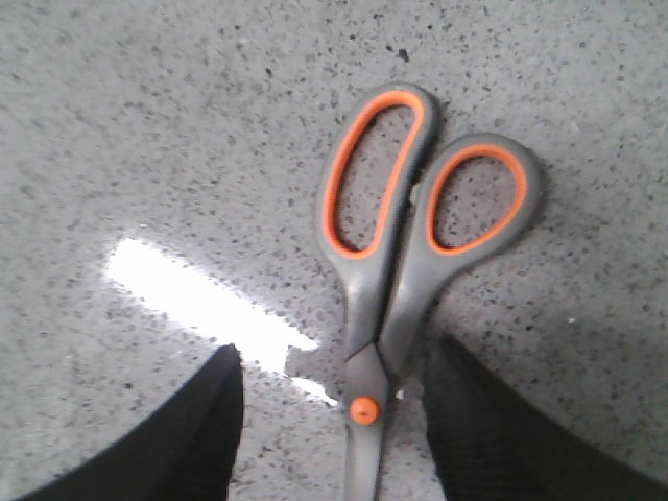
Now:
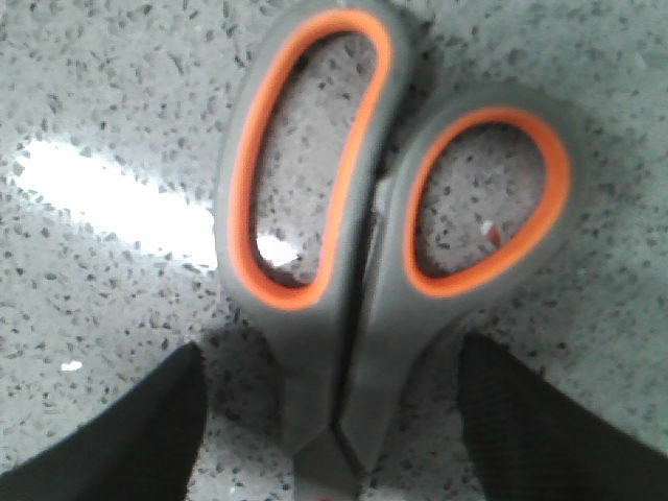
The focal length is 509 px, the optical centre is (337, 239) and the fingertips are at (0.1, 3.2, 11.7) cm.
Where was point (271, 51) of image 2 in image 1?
[356, 114]
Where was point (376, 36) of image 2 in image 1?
[416, 105]
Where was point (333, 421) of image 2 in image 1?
[376, 336]
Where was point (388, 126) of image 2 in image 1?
[420, 155]
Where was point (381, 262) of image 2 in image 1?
[412, 233]
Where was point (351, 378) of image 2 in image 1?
[389, 308]
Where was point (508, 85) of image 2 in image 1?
[493, 135]
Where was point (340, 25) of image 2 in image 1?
[396, 100]
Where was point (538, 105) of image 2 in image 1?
[511, 146]
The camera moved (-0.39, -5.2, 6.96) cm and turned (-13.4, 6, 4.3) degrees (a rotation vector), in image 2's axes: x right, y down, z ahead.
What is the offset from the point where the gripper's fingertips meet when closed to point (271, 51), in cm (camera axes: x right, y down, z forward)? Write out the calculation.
Match in image 1: (356, 114)
Lens distortion: small
Corrected for the turn = (356, 114) rotated by (13.4, -6, -4.3) degrees = (287, -22)
Parallax in y = -22 - 51 = -73 px
Pixels from centre = -22 - 239 = -261 px
Depth = (focal length * move down - pixels from centre * move ahead) / parallax = (509 * (-5.2) - (-261) * 6.96) / (-73) = (-2646.8 - (-1816.56)) / (-73) = -830.24 / (-73) = 11.4 cm
Right of the camera = (x - centre x) * depth / focal length = (271 - 337) * 11.4 / 509 = -1.5 cm
Down from the camera = (y - centre y) * depth / focal length = (51 - 239) * 11.4 / 509 = -4.2 cm
From the fingertips = (right, down, depth) - fingertips = (-1.5, -4.2, 11.4) - (0.1, 3.2, 11.7) = (-1.6, -7.4, -0.3) cm
If I closed now, would that point be between the fingertips? no
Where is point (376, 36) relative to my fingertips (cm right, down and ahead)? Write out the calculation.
Match in image 1: (416, 105)
Lens distortion: small
Corrected for the turn = (416, 105) rotated by (13.4, -6, -4.3) degrees = (351, -35)
Parallax in y = -35 - 36 = -71 px
Pixels from centre = -35 - 239 = -274 px
Depth = (focal length * move down - pixels from centre * move ahead) / parallax = (509 * (-5.2) - (-274) * 6.96) / (-71) = (-2646.8 - (-1907.04)) / (-71) = -739.76 / (-71) = 10.4 cm
Right of the camera = (x - centre x) * depth / focal length = (376 - 337) * 10.4 / 509 = 0.8 cm
Down from the camera = (y - centre y) * depth / focal length = (36 - 239) * 10.4 / 509 = -4.1 cm
From the fingertips = (right, down, depth) - fingertips = (0.8, -4.1, 10.4) - (0.1, 3.2, 11.7) = (0.7, -7.3, -1.3) cm
If I closed now, would that point be between the fingertips? no
